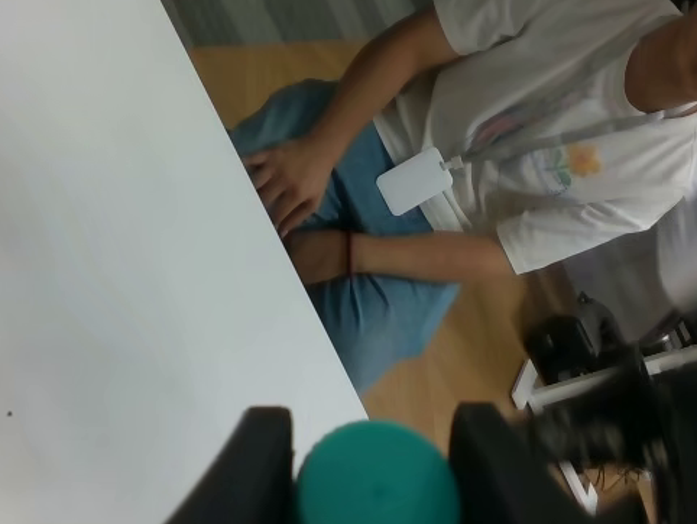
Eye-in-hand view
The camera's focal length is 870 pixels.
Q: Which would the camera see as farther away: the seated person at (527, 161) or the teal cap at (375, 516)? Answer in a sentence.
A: Seen from the camera, of the seated person at (527, 161) and the teal cap at (375, 516) the further one is the seated person.
